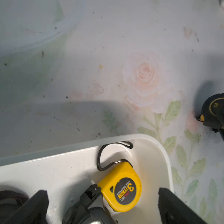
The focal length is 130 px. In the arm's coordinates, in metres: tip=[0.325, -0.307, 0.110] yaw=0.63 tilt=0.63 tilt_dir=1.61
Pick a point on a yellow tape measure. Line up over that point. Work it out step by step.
Yellow tape measure: at (121, 185)
Where the gripper would land: (78, 159)
Offset right in the image ≈ 0.058 m
Offset up in the image ≈ -0.035 m
Image right, in the arm's axes = (cos(yaw), sin(yaw)) = (cos(0.63), sin(0.63)) = (0.808, 0.589)
Image up, in the arm's axes = (-sin(yaw), cos(yaw)) = (-0.589, 0.808)
Move = offset right * image right + offset up * image up = 0.058 * (0.808, 0.589) + (-0.035) * (-0.589, 0.808) = (0.067, 0.006) m
Goal = tip + move = (0.325, -0.307) + (0.067, 0.006) = (0.392, -0.301) m
Distance to move = sqrt(0.067^2 + 0.006^2) = 0.067 m
Lined up before the move (within 0.02 m)? 0.067 >= 0.02, so no
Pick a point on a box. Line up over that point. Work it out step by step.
Box: at (168, 164)
Where the gripper would land: (78, 159)
Offset right in the image ≈ 0.102 m
Offset up in the image ≈ 0.000 m
Image right, in the arm's axes = (cos(yaw), sin(yaw)) = (cos(0.63), sin(0.63)) = (0.808, 0.589)
Image up, in the arm's axes = (-sin(yaw), cos(yaw)) = (-0.589, 0.808)
Move = offset right * image right + offset up * image up = 0.102 * (0.808, 0.589) + 0.000 * (-0.589, 0.808) = (0.082, 0.060) m
Goal = tip + move = (0.325, -0.307) + (0.082, 0.060) = (0.407, -0.247) m
Distance to move = sqrt(0.082^2 + 0.060^2) = 0.102 m
Lined up before the move (within 0.02 m)? 0.102 >= 0.02, so no
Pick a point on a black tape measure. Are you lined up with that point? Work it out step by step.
Black tape measure: at (210, 102)
Where the gripper would land: (78, 159)
Offset right in the image ≈ 0.243 m
Offset up in the image ≈ 0.087 m
Image right, in the arm's axes = (cos(yaw), sin(yaw)) = (cos(0.63), sin(0.63)) = (0.808, 0.589)
Image up, in the arm's axes = (-sin(yaw), cos(yaw)) = (-0.589, 0.808)
Move = offset right * image right + offset up * image up = 0.243 * (0.808, 0.589) + 0.087 * (-0.589, 0.808) = (0.145, 0.213) m
Goal = tip + move = (0.325, -0.307) + (0.145, 0.213) = (0.470, -0.094) m
Distance to move = sqrt(0.145^2 + 0.213^2) = 0.258 m
Lined up (within 0.02 m)? 0.258 >= 0.02, so no
